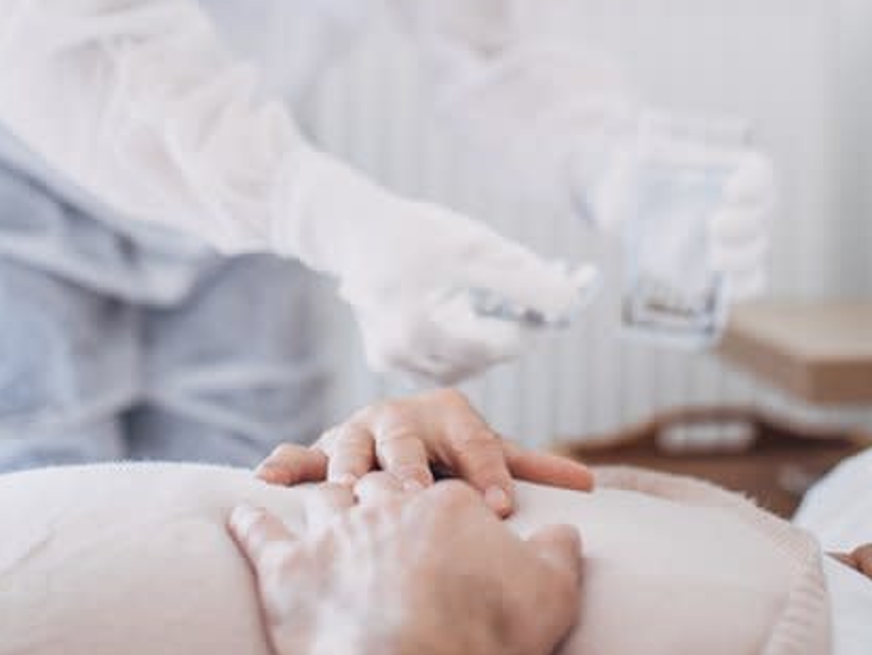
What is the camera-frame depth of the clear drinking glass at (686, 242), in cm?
136.8
